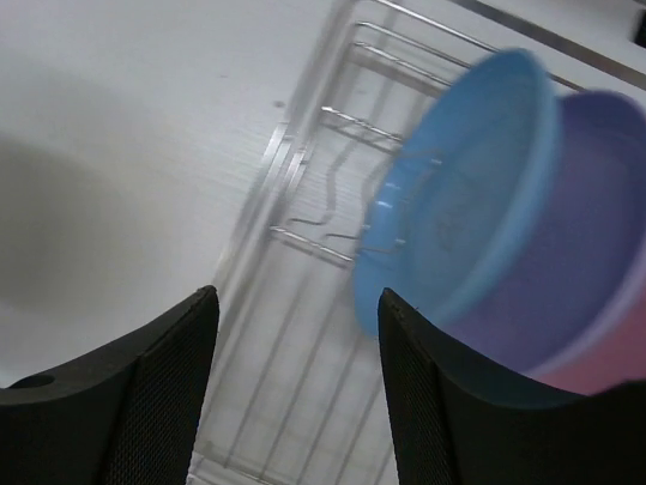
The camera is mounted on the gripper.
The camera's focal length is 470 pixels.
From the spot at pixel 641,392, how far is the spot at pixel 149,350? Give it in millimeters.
81

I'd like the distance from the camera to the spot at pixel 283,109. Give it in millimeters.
411

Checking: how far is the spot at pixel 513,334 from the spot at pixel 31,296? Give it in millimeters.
382

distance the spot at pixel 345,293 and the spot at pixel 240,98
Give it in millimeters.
193

